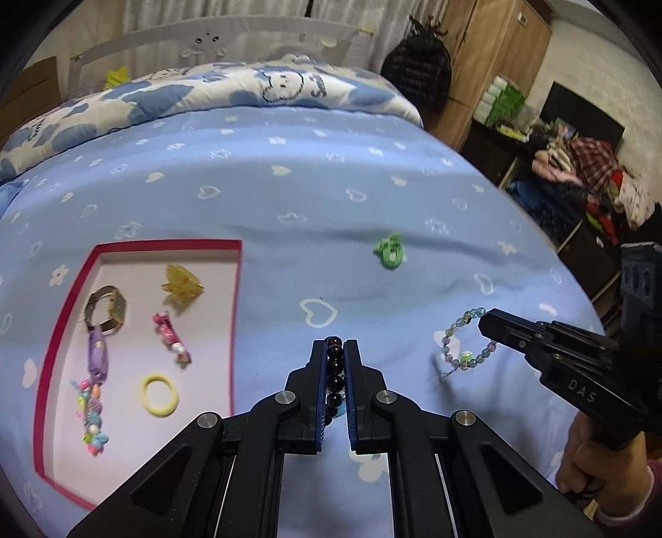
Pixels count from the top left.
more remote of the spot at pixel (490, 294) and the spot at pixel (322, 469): the spot at pixel (490, 294)
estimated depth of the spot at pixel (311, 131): 0.598 m
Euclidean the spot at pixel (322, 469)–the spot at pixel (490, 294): 0.311 m
